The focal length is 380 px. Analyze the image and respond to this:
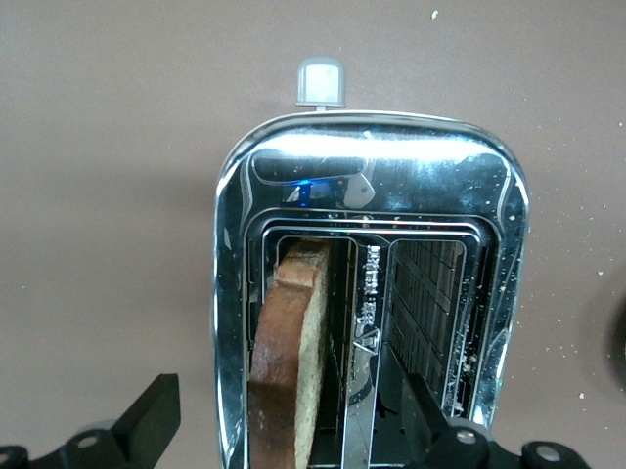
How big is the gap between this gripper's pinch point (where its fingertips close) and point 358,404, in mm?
53

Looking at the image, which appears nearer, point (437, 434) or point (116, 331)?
point (437, 434)

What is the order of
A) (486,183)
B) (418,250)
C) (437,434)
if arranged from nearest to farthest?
1. (437,434)
2. (486,183)
3. (418,250)

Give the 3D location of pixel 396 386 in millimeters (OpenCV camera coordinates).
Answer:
(60, 110, 282)

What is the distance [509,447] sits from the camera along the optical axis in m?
0.438

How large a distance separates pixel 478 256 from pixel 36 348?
0.422 metres

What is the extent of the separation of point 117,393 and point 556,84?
52.3cm

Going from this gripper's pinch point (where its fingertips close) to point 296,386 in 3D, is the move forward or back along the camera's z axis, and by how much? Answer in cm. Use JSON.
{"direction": "back", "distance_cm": 2.3}

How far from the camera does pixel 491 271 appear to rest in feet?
0.594

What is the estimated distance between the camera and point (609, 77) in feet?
1.108

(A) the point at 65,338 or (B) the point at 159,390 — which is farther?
(A) the point at 65,338

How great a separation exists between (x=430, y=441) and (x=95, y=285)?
35.4 centimetres

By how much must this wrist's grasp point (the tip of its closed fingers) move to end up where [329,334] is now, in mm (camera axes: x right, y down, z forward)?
(18, -9, 47)

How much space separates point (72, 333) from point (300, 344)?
33.7cm

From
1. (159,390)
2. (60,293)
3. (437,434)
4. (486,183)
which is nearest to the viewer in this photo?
(437,434)

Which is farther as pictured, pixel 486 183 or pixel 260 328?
pixel 486 183

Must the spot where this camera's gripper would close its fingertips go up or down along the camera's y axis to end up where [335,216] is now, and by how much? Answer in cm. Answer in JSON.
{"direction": "up", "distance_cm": 7.2}

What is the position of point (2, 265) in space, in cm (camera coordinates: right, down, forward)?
(-29.6, 2.5, 35.5)

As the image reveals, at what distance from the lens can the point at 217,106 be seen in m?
0.328

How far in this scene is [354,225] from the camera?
0.564 feet

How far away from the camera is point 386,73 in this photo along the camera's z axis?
1.074 feet

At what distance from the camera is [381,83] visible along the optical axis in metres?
0.329

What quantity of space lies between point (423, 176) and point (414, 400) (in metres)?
0.092

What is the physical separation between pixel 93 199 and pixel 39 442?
11.01 inches

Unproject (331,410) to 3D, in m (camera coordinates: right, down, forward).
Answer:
(0.008, 0.096, 0.210)

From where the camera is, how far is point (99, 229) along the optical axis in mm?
350

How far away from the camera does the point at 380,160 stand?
0.164m
